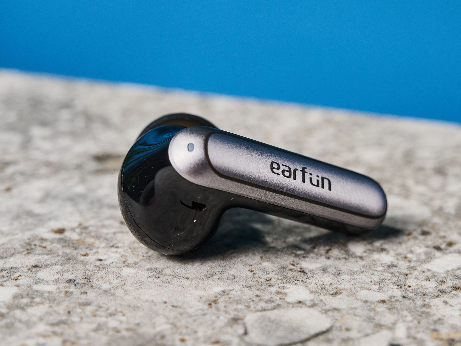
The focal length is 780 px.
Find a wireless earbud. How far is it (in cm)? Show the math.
Location: (227, 180)
Edge pixels: (120, 178), (384, 194)
Apparent size = √((384 − 120)² + (194 − 178)²) = 264 px
Physical size ≈ 3.1 cm
Distance = focal length × physical size ÷ apparent size = 780 × 3.1 ÷ 264 = 9.2 cm
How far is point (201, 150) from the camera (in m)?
0.088
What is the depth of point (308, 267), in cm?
9.6
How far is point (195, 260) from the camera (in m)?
0.096
